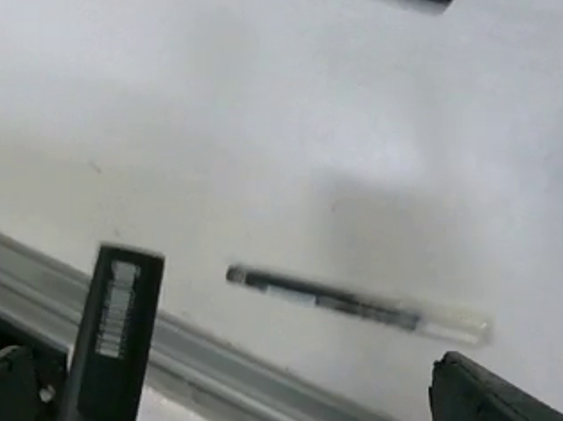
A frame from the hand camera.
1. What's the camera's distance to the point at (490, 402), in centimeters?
11.0cm
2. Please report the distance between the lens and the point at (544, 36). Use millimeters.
255mm
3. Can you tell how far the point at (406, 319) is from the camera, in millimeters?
329mm
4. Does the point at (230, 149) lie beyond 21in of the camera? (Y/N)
N
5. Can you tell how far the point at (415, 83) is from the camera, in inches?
11.4in
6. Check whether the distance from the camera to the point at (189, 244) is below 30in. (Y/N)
Y
